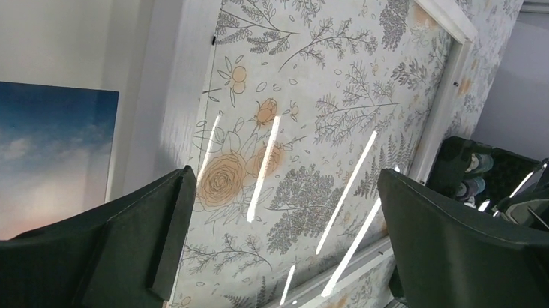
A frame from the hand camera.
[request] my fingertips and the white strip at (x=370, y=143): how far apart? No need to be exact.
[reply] 0.23 meters.
